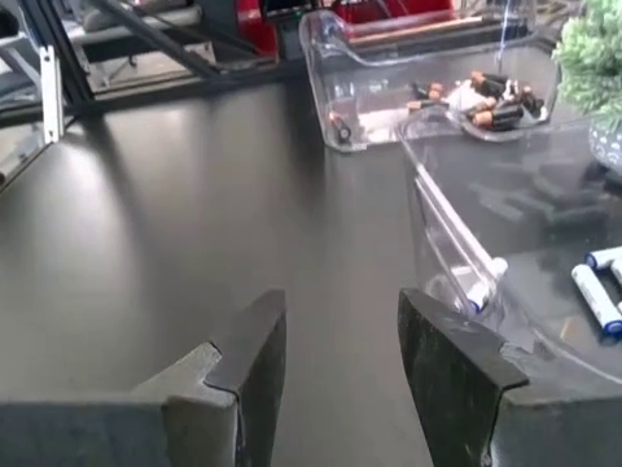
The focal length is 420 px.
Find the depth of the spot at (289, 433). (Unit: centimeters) about 19.2 cm
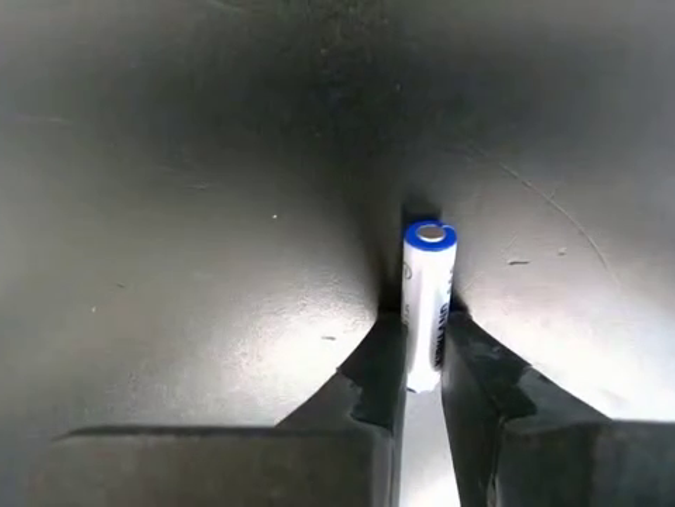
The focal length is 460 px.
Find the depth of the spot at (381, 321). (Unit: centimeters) about 9.5 cm
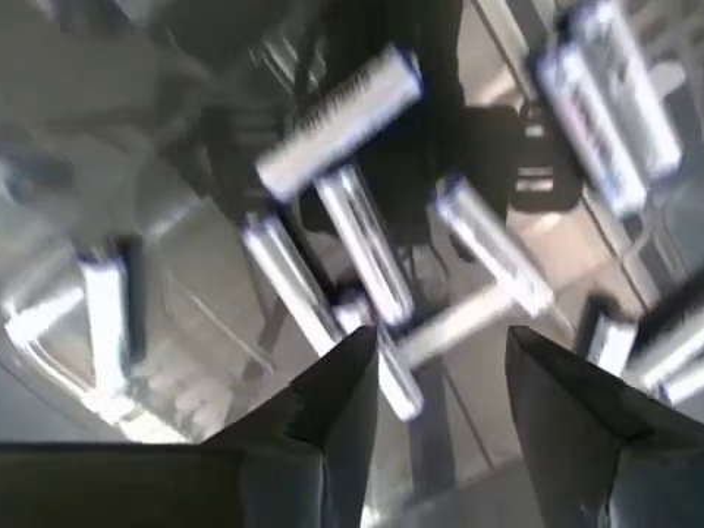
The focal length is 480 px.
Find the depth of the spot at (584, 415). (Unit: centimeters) about 6.6 cm
